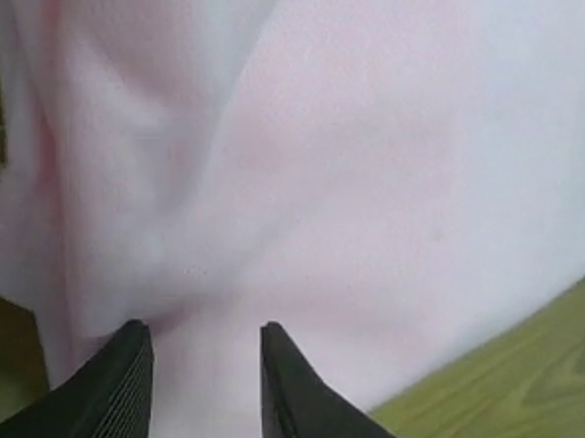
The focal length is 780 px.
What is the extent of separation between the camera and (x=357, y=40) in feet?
0.574

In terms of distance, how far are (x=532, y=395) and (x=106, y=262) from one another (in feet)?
0.697

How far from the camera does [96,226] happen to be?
137 mm

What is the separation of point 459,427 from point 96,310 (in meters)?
0.168

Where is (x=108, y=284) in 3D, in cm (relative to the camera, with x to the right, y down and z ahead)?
(-3.5, 1.2, 14.3)

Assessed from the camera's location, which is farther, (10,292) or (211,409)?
(211,409)

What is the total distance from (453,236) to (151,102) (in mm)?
113

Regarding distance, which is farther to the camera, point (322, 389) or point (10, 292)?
point (10, 292)

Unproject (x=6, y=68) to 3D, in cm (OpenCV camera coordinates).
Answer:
(-5.0, -2.6, 13.4)

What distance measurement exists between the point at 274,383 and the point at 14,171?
2.45 inches

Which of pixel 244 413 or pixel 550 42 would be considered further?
pixel 550 42

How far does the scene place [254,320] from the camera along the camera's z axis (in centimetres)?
17.7

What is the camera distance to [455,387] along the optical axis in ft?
0.863

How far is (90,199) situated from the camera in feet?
0.440

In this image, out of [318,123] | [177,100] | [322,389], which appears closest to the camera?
[322,389]

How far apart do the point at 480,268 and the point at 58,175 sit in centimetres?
14.0

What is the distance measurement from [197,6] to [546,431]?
0.252 meters

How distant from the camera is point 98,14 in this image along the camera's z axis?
12.5 centimetres

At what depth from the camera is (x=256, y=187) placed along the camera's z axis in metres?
0.165

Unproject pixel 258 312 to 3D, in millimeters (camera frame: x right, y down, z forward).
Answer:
(-8, 21, 177)

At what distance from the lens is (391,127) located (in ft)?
0.623

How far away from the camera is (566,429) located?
1.075 feet

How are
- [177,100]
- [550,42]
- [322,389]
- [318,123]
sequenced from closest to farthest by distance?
[322,389] < [177,100] < [318,123] < [550,42]
